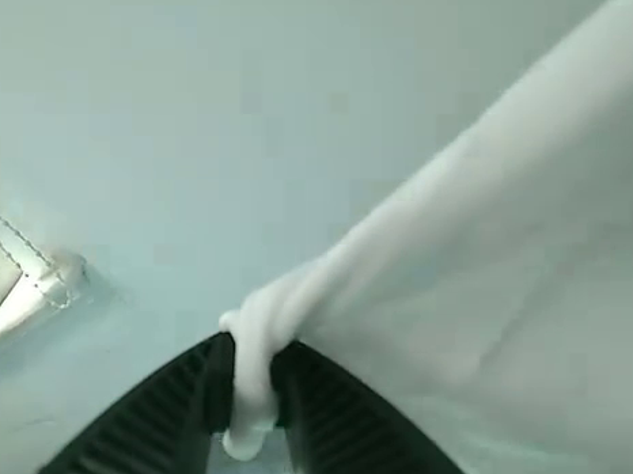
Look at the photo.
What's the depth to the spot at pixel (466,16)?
19.9 inches.

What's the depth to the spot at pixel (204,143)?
22.0 inches.

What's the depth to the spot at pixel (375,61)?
20.6 inches.

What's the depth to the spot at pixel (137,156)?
22.1 inches.

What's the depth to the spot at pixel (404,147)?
22.6 inches.

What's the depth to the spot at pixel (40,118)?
20.9 inches.

